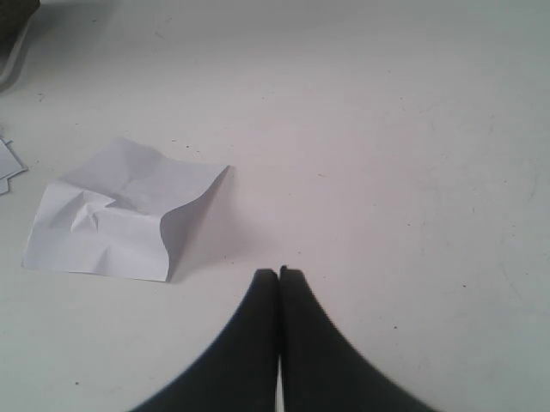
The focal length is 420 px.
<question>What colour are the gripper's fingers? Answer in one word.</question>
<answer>Black</answer>
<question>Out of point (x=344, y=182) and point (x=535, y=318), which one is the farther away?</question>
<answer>point (x=344, y=182)</answer>
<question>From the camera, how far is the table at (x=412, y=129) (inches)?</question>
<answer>15.0in</answer>
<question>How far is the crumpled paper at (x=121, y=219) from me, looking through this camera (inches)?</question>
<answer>11.1in</answer>
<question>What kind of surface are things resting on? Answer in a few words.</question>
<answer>A pale, flat, speckled surface</answer>
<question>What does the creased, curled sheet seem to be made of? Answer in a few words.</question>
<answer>Paper</answer>
